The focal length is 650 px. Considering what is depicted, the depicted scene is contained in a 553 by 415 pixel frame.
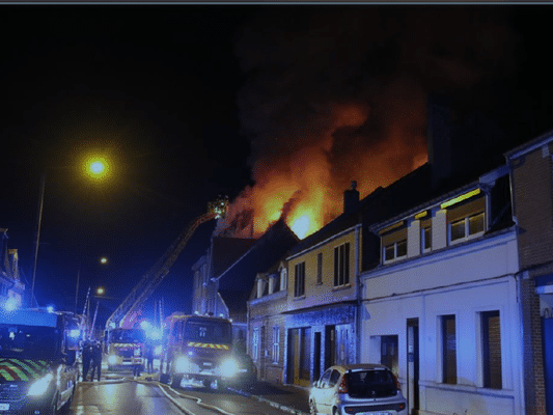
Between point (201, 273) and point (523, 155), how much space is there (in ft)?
157

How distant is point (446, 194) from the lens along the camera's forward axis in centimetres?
1708

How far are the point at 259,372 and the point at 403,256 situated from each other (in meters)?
16.8

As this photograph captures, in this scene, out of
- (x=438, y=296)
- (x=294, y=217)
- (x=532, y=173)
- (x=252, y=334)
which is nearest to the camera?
(x=532, y=173)

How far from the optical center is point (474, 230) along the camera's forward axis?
1651 centimetres

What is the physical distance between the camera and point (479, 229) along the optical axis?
1629 centimetres

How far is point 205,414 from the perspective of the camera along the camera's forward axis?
17089 mm

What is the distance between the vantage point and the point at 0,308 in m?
15.1

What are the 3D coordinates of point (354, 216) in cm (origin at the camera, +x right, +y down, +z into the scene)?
(290, 33, 2413)

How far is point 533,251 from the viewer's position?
44.7 ft

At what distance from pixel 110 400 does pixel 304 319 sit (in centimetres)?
1045

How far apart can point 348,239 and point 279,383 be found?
33.4 ft

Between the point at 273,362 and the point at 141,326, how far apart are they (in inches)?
473

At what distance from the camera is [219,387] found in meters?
27.5

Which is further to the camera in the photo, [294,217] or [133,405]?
[294,217]

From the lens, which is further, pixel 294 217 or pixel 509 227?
pixel 294 217

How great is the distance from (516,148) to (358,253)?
9.36 metres

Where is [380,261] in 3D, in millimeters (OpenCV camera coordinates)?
(3468, 1821, 21611)

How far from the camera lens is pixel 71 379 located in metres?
16.2

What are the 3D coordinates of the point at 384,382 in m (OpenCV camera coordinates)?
(2.44, 3.96, 14.64)

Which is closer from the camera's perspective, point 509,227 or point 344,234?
point 509,227

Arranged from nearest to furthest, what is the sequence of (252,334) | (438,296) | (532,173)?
(532,173) < (438,296) < (252,334)

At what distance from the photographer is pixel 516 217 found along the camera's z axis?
14.2 m
